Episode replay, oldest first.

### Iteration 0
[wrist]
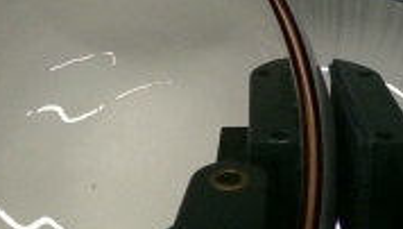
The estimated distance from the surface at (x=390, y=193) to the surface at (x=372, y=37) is 5 in.
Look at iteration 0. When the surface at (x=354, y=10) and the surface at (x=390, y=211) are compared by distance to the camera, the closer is the surface at (x=390, y=211).

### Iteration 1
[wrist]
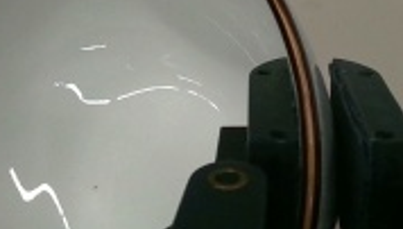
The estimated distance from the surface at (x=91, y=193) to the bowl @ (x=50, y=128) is 1 in.
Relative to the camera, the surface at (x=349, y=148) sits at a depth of 3 in.
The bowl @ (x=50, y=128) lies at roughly 7 in from the camera.
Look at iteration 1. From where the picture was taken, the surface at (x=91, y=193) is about 7 in away.
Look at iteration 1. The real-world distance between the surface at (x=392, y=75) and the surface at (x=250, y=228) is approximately 4 in.
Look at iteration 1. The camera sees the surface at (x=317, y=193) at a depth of 3 in.
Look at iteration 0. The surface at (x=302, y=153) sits 3 in from the camera.
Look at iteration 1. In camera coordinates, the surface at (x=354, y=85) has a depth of 4 in.
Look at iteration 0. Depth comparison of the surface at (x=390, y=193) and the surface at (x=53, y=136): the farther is the surface at (x=53, y=136).
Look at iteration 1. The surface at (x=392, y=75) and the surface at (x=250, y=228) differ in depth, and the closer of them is the surface at (x=250, y=228).
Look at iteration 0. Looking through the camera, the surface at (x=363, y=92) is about 3 in away.
